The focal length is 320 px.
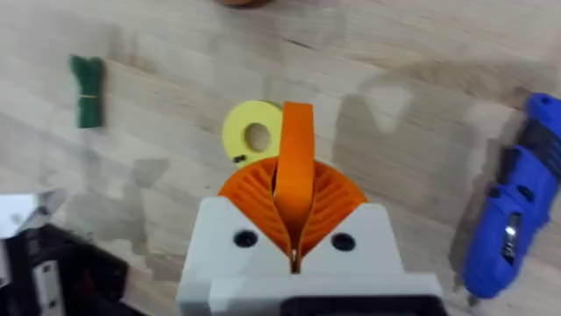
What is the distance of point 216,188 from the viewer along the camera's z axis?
0.437 m

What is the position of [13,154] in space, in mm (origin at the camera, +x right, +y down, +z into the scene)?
(-452, 2, 534)

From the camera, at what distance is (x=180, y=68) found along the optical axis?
0.426 m

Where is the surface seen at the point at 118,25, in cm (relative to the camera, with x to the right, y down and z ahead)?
(-22.8, -17.6, 44.0)

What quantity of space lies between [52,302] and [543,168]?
512 mm

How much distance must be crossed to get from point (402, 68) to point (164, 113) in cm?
31.2

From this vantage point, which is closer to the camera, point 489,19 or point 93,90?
point 489,19

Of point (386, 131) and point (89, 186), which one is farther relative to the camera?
point (89, 186)

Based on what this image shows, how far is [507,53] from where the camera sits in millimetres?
323

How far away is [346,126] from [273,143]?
0.091m

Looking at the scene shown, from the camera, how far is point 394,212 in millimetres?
373

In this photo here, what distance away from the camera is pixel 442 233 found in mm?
360

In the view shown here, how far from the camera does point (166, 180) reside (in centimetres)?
45.8

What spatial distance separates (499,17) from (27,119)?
0.662 metres

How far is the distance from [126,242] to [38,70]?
0.982 ft

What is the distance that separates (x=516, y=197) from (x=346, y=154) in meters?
0.171

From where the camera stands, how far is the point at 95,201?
0.500 m

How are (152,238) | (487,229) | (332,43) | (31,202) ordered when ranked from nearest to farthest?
(31,202), (487,229), (332,43), (152,238)

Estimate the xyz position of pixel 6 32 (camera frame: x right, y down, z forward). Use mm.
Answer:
(-434, -188, 501)

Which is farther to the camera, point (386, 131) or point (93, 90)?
point (93, 90)

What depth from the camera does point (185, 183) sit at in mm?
450

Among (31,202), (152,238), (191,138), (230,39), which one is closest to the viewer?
(31,202)

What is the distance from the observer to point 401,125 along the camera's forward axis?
36.0 cm
